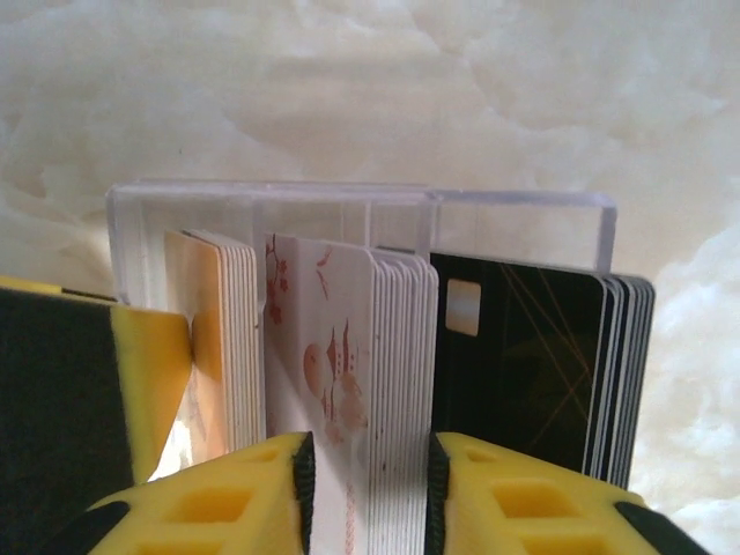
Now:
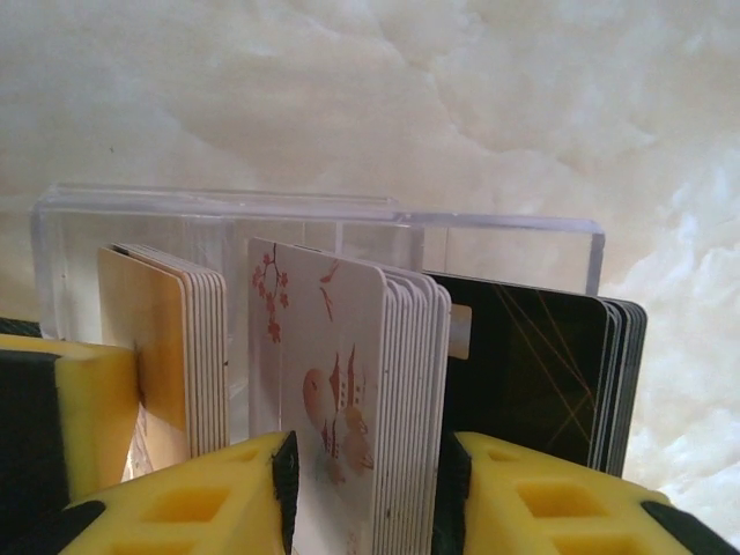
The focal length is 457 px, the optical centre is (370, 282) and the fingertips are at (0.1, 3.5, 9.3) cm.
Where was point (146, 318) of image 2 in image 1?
[195, 288]
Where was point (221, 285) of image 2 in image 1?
[251, 256]
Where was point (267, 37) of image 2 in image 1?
[308, 40]
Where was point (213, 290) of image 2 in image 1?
[245, 261]
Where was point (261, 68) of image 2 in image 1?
[303, 69]
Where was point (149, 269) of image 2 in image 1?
[196, 245]
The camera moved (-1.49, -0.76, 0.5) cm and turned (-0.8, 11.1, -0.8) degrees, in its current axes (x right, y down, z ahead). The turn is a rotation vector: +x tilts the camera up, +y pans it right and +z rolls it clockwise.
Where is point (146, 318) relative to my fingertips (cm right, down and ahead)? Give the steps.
In image 1: (195, 288)
Lens distortion: small
With the camera's turn undone = (195, 288) rotated by (0.8, -11.1, 0.8) degrees = (84, 279)
Parallax in x = 84 − 146 = -62 px
Pixels from centre = 84 − 370 = -286 px
Depth = (focal length × move right − pixels from centre × move ahead) / parallax = (457 × (-1.49) − (-286) × 0.5) / (-62) = (-680.93 − (-143)) / (-62) = -537.93 / (-62) = 8.7 cm
Right of the camera = (x − centre x) × depth / focal length = (146 − 370) × 8.7 / 457 = -4.3 cm
Down from the camera = (y − centre y) × depth / focal length = (318 − 282) × 8.7 / 457 = 0.7 cm
Offset = (right, down, depth) − fingertips = (-4.3, 0.7, 8.7) − (0.1, 3.5, 9.3) = (-4.4, -2.8, -0.6) cm
Would closing now pinch that exact spot? no
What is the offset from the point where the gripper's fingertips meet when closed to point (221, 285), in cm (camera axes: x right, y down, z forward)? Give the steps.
In image 1: (251, 256)
Lens distortion: small
With the camera's turn undone = (251, 256) rotated by (0.8, -11.1, 0.8) degrees = (150, 245)
Parallax in x = 150 − 221 = -71 px
Pixels from centre = 150 − 370 = -220 px
Depth = (focal length × move right − pixels from centre × move ahead) / parallax = (457 × (-1.49) − (-220) × 0.5) / (-71) = (-680.93 − (-110)) / (-71) = -570.93 / (-71) = 8.0 cm
Right of the camera = (x − centre x) × depth / focal length = (221 − 370) × 8.0 / 457 = -2.6 cm
Down from the camera = (y − centre y) × depth / focal length = (285 − 282) × 8.0 / 457 = 0.1 cm
Offset = (right, down, depth) − fingertips = (-2.6, 0.1, 8.0) − (0.1, 3.5, 9.3) = (-2.7, -3.4, -1.3) cm
Would closing now pinch that exact spot? no
